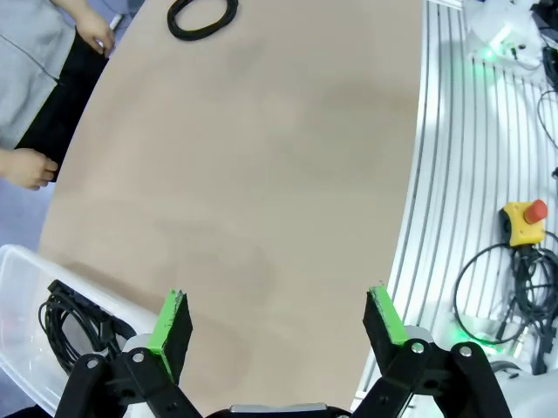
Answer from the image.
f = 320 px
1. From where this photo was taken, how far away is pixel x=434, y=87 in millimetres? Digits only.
591
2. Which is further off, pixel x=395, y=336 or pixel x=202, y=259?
pixel x=202, y=259
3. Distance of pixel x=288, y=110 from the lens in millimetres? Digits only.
461
